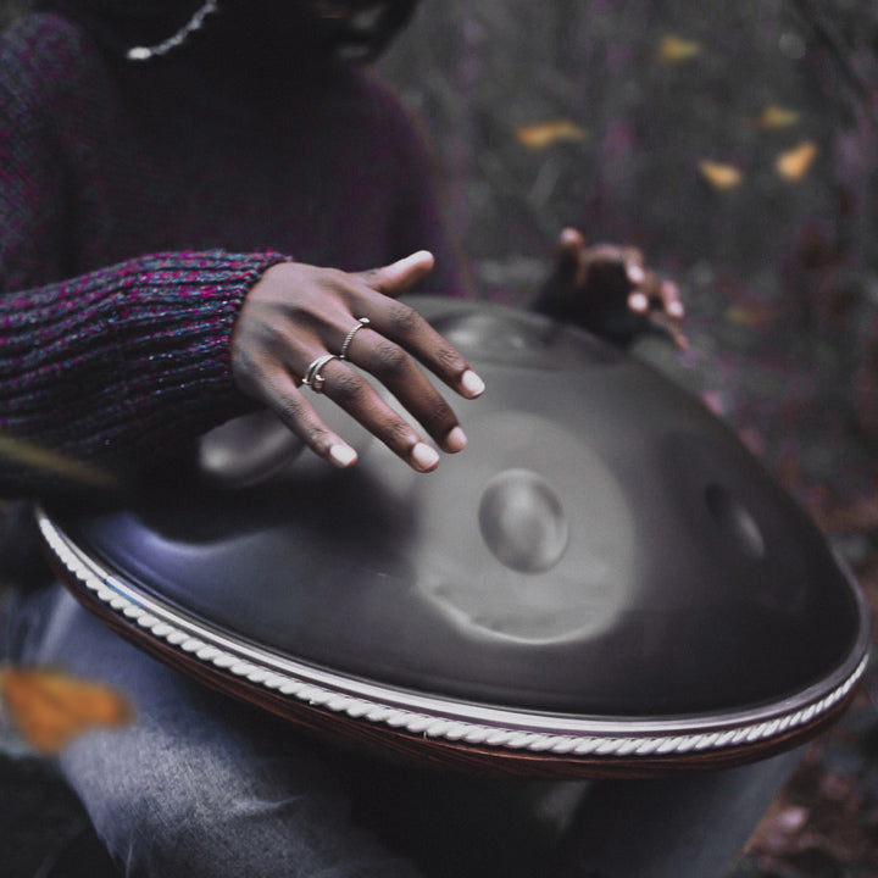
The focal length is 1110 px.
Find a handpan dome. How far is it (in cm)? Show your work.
Position in the image: (505, 578)
Edges: (60, 560), (859, 590)
Size in pixels = sqrt((859 - 60)^2 + (590 - 560)^2) = 800 px
Real size: about 50.0 cm
Depth = focal length * real size / size in pixels = 1110 * 50.0 / 800 = 69.4 cm
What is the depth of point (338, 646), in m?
0.654
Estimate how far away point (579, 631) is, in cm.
67.3
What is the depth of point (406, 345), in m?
0.645
